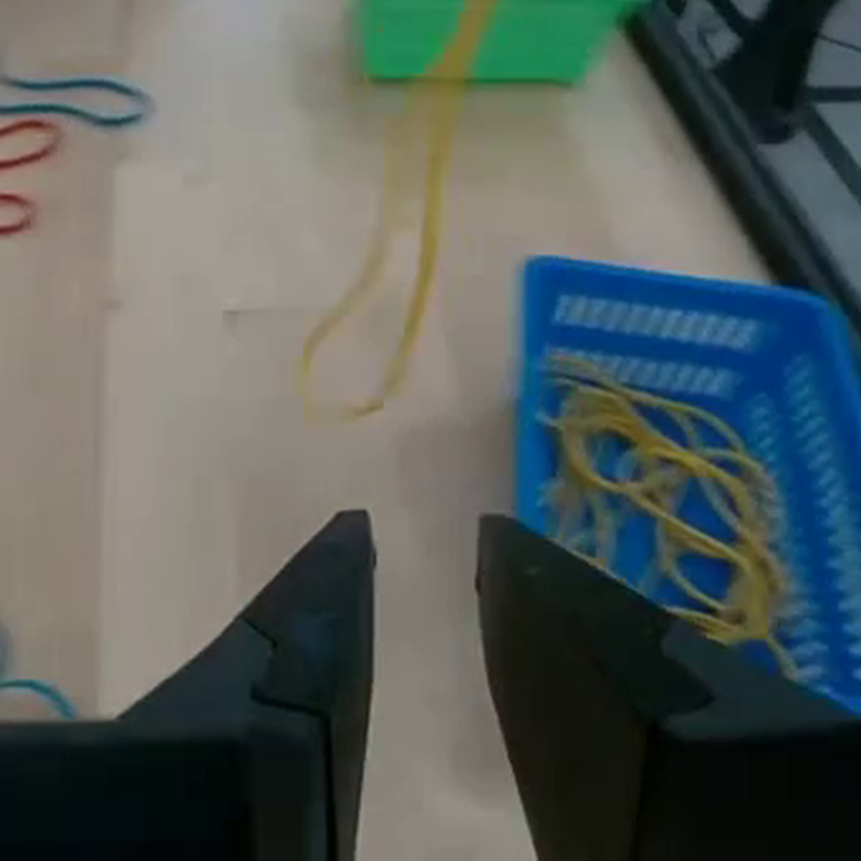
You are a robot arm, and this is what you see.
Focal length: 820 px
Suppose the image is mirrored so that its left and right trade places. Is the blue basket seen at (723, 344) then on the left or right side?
Left
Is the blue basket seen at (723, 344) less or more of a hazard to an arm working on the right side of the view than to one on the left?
More
